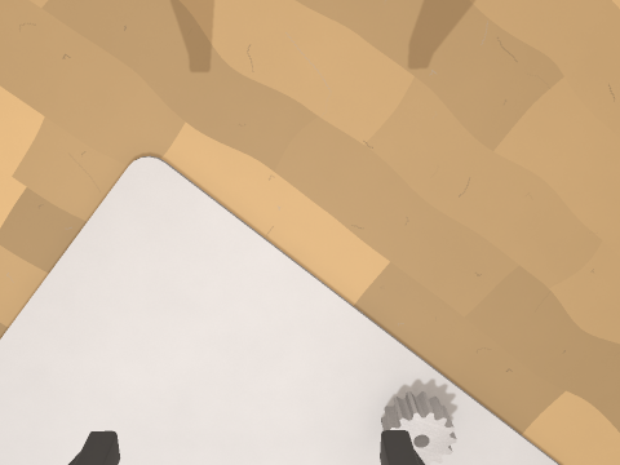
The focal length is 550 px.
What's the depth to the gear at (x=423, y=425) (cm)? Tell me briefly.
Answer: It's 25.4 centimeters away.
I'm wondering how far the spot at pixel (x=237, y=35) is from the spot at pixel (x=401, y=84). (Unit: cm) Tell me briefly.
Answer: roughly 6.7 centimeters
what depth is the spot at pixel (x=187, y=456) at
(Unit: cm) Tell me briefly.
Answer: That's 27.5 centimeters.
